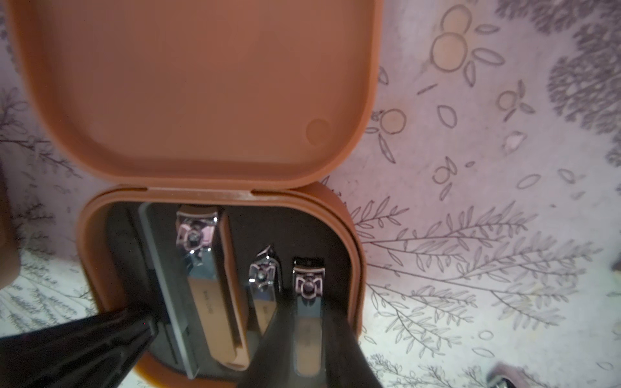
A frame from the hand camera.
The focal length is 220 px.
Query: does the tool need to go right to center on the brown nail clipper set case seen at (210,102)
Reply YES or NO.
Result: NO.
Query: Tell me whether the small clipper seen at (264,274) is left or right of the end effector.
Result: Left.
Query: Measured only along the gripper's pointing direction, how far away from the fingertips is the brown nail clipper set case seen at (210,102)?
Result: 14 mm.
